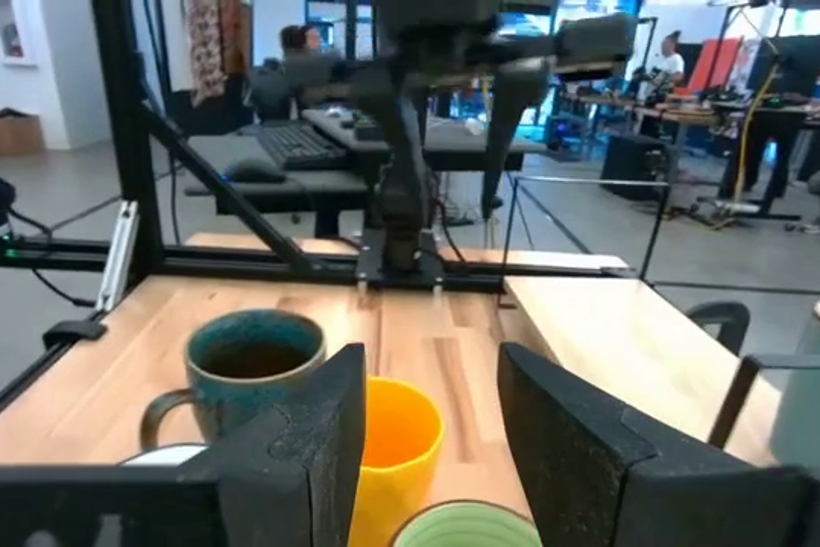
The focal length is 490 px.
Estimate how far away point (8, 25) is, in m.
3.960
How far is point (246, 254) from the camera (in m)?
0.748
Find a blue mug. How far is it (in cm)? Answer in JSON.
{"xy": [254, 350], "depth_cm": 40.3}
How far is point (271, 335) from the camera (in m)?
0.403
